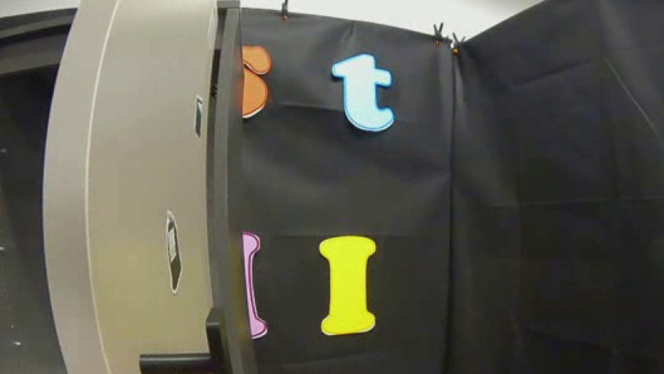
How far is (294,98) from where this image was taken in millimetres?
1044

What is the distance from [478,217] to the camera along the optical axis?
1001mm

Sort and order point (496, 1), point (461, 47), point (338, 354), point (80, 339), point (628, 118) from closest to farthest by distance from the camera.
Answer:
point (80, 339) < point (628, 118) < point (338, 354) < point (461, 47) < point (496, 1)

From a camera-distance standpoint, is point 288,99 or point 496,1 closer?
point 288,99

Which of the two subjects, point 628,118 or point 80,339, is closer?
point 80,339

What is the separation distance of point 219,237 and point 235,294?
92 millimetres

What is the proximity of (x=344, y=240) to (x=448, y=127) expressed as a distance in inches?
19.18

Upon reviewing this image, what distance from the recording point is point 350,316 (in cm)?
101.2

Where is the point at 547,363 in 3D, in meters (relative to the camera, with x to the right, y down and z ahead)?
(0.466, 0.436, 0.710)

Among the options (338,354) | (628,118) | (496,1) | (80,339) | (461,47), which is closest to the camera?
(80,339)

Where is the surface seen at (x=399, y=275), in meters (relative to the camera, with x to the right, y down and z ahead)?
(0.182, 0.272, 1.055)

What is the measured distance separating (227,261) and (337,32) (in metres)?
0.92

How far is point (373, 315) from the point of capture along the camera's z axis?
1.03 meters

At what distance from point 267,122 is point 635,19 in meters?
0.90

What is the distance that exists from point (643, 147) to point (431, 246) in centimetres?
65.0

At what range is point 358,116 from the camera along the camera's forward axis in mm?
1082

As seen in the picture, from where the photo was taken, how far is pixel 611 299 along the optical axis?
599 millimetres

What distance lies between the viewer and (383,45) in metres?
1.14

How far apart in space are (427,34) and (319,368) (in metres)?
1.18

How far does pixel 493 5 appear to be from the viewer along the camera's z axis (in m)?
1.36

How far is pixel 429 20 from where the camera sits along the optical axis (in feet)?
4.05

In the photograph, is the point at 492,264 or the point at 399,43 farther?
the point at 399,43

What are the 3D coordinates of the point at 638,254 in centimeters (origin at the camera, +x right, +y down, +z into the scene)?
(54.8, 12.8, 56.2)
